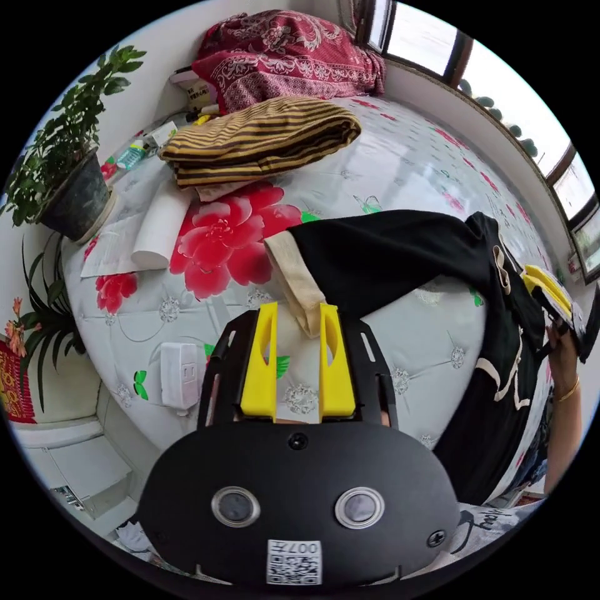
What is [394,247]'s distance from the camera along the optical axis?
0.20m

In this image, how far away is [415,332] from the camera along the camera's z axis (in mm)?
200

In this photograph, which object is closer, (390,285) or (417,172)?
(390,285)

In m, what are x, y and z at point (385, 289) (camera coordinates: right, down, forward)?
(0.100, -0.019, 0.200)

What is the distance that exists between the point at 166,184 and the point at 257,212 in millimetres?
151

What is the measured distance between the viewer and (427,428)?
0.553ft

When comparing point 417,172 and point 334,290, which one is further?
point 417,172

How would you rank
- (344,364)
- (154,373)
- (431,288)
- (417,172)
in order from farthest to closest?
(417,172) → (431,288) → (154,373) → (344,364)

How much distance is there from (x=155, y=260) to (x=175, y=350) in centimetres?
12.6

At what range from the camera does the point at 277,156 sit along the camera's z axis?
20.9 centimetres

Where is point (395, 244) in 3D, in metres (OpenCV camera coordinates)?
(0.117, -0.078, 0.196)

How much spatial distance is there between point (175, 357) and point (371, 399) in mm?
163

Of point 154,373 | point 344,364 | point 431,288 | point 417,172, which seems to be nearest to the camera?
point 344,364

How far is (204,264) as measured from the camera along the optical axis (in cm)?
20.1

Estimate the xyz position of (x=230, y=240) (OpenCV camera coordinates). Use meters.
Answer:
(-0.095, -0.085, 0.211)

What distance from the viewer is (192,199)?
0.744 feet

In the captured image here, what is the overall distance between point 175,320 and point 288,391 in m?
0.16

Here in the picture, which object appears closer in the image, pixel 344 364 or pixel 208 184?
pixel 344 364

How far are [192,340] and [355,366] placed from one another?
0.18m

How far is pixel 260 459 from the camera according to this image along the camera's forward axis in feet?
0.13

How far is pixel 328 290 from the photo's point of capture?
184 mm

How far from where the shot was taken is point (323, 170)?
0.26 metres

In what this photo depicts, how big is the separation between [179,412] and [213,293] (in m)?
0.14
